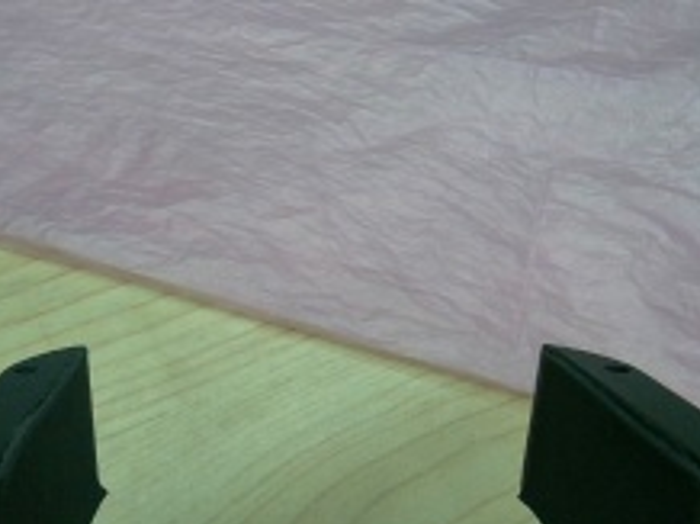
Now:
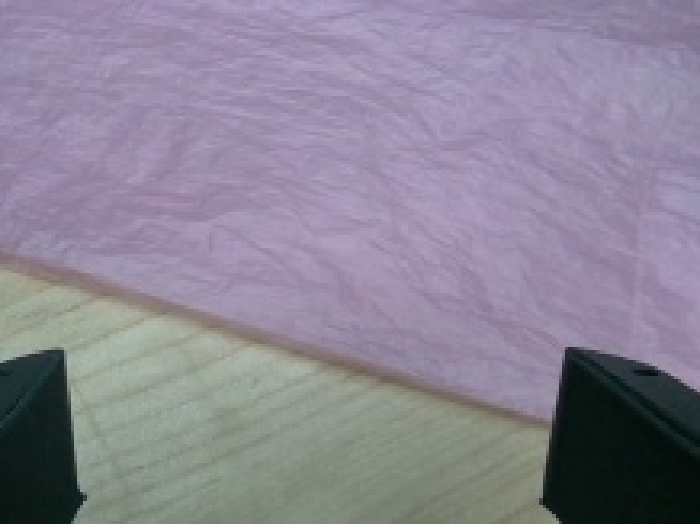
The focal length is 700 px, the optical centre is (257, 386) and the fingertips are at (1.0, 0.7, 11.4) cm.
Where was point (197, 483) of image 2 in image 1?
[146, 417]
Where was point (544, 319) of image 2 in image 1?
[448, 288]
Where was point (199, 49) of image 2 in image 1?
[169, 70]
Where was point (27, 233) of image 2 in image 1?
[13, 216]
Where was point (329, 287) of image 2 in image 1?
[266, 261]
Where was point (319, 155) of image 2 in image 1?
[266, 156]
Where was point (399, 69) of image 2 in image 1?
[339, 86]
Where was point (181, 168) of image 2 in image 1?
[148, 166]
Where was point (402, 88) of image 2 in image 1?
[341, 102]
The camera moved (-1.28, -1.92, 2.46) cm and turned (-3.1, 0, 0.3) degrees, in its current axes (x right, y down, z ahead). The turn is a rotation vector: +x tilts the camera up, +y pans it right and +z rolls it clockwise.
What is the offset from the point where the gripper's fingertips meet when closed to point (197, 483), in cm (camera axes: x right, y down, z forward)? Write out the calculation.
Match in image 1: (146, 417)
Lens distortion: small
With the camera's turn undone = (146, 417) rotated by (3.1, 0, -0.3) degrees = (146, 380)
Shift in y = 380 - 483 = -103 px
Pixels from centre = 380 - 386 = -6 px
Depth = (focal length * move down - pixels from centre * move ahead) / shift = (700 * (-1.92) - (-6) * 2.46) / (-103) = (-1344 - (-14.76)) / (-103) = -1329.24 / (-103) = 12.9 cm
Right of the camera = (x - centre x) * depth / focal length = (197 - 257) * 12.9 / 700 = -1.1 cm
Down from the camera = (y - centre y) * depth / focal length = (483 - 386) * 12.9 / 700 = 1.8 cm
Offset = (right, down, depth) - fingertips = (-1.1, 1.8, 12.9) - (1.0, 0.7, 11.4) = (-2.1, 1.1, 1.5) cm
If I closed now, would that point be between the fingertips? maybe
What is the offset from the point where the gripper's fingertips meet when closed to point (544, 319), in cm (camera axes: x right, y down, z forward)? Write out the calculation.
Match in image 1: (448, 288)
Lens distortion: small
With the camera's turn undone = (448, 288) rotated by (3.1, 0, -0.3) degrees = (449, 248)
Shift in x = 449 - 544 = -95 px
Pixels from centre = 449 - 257 = 192 px
Depth = (focal length * move right - pixels from centre * move ahead) / shift = (700 * (-1.28) - 192 * 2.46) / (-95) = (-896 - 472.32) / (-95) = -1368.32 / (-95) = 14.4 cm
Right of the camera = (x - centre x) * depth / focal length = (544 - 257) * 14.4 / 700 = 5.9 cm
Down from the camera = (y - centre y) * depth / focal length = (319 - 386) * 14.4 / 700 = -1.4 cm
Offset = (right, down, depth) - fingertips = (5.9, -1.4, 14.4) - (1.0, 0.7, 11.4) = (4.9, -2.1, 3.0) cm
If I closed now, would that point be between the fingertips? no
